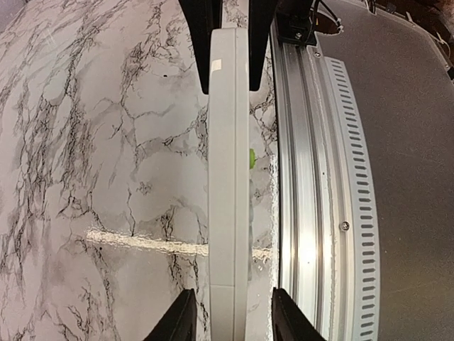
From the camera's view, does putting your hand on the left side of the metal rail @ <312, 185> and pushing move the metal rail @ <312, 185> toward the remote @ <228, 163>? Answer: no
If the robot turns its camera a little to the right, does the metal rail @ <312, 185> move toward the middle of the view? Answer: yes
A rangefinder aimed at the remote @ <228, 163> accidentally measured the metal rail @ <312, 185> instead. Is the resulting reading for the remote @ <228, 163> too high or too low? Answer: too high
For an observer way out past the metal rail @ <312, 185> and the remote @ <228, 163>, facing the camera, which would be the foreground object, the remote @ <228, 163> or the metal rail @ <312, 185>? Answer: the metal rail
